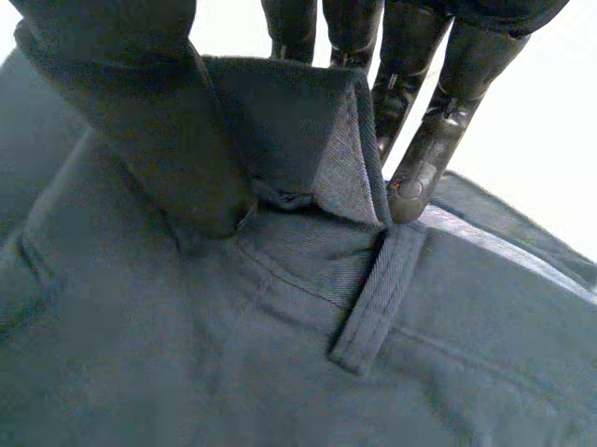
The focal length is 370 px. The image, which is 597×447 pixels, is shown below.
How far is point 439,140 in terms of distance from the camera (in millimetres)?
125

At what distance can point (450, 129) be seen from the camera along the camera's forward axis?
12.4 centimetres
